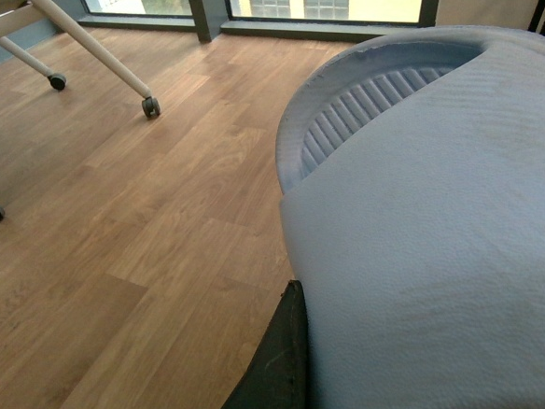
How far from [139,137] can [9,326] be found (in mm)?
601

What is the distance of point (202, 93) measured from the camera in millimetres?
1248

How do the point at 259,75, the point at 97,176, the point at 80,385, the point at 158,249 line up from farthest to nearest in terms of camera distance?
the point at 259,75, the point at 97,176, the point at 158,249, the point at 80,385

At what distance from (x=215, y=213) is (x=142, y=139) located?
418 mm

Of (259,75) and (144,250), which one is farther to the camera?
(259,75)

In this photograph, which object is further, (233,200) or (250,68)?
(250,68)

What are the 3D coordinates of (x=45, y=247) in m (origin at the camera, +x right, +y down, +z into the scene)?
(-0.510, 0.098, 0.833)

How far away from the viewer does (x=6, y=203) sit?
969 millimetres

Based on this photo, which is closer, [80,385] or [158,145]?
[80,385]

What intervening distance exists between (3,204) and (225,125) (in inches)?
24.41

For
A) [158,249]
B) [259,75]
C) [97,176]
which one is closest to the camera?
[158,249]

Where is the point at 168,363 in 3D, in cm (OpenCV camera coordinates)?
(-17.1, 26.2, 60.6)

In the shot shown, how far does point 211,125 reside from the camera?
3.618 ft

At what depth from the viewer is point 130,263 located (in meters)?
0.765

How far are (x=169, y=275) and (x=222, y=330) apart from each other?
6.64 inches

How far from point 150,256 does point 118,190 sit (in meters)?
0.264

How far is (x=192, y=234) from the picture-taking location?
2.627 feet

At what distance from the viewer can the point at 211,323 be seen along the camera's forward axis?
2.119ft

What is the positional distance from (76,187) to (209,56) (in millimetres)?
769

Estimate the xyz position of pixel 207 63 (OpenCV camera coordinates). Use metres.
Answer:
(-0.246, -0.536, 1.424)

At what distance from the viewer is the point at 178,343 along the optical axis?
0.628 metres

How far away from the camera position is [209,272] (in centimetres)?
72.5

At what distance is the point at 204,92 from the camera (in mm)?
1252
